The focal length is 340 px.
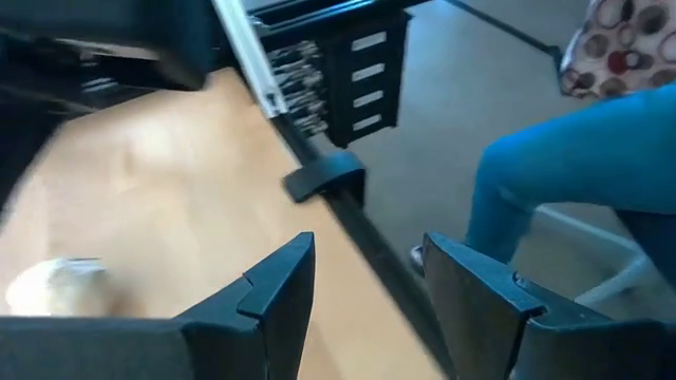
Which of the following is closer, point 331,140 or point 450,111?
point 331,140

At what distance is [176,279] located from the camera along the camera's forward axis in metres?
0.218

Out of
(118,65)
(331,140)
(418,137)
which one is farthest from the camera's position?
(418,137)

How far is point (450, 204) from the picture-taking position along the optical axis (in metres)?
1.182

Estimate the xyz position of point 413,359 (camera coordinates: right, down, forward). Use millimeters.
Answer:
(38, 87, 179)

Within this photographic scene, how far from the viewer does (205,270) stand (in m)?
0.220

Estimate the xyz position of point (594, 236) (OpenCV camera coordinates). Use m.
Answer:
(0.766, 0.131, 1.024)

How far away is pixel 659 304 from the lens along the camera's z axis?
903 millimetres

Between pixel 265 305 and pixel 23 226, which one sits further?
pixel 23 226

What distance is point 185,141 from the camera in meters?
0.303

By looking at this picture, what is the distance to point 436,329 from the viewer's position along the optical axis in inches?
7.39

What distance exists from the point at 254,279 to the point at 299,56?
0.377m

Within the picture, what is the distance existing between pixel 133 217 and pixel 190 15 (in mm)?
206

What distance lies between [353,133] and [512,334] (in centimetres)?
45.9

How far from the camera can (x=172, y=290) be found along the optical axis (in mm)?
213

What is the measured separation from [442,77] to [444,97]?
160 mm

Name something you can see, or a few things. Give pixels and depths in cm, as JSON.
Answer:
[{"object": "whitish garlic bulb", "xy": [53, 285], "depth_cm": 17.7}]

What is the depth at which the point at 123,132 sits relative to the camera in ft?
1.043
